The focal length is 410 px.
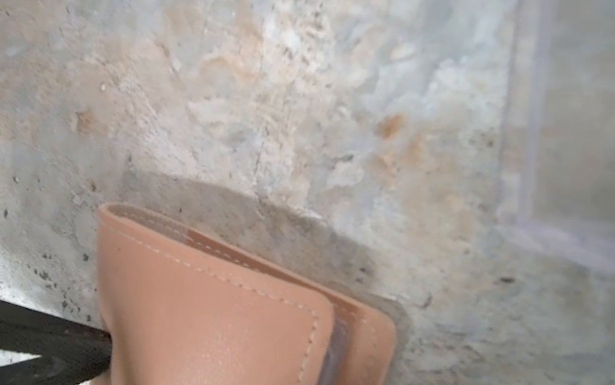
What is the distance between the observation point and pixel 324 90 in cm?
9.1

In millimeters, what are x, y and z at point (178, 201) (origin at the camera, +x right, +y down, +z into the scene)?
(-35, 3, 105)

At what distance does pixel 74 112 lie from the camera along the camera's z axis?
118mm

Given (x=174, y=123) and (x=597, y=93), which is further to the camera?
(x=174, y=123)

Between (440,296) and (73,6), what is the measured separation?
0.399 ft

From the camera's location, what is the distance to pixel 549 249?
0.08 metres

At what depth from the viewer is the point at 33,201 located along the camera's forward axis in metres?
0.13

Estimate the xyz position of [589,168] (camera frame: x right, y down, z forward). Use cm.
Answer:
(4.6, -0.3, 7.5)

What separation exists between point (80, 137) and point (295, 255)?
0.07m

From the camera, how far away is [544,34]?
0.08 metres

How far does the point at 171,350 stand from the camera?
0.10m

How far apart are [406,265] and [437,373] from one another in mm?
22

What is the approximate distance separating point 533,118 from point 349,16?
0.04 meters

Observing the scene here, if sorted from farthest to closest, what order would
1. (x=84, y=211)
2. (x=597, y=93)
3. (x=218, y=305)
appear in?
(x=84, y=211)
(x=218, y=305)
(x=597, y=93)

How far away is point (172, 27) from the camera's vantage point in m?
0.10

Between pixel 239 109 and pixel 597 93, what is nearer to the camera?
pixel 597 93

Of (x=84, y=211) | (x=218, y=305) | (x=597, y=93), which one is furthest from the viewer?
(x=84, y=211)

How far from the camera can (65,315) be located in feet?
0.41

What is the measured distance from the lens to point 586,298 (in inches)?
2.99

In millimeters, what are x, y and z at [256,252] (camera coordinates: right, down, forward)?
(-13, 14, 98)

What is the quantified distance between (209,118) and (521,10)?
6.5 centimetres

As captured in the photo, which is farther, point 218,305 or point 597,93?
point 218,305

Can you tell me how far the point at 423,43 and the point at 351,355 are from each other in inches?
2.39
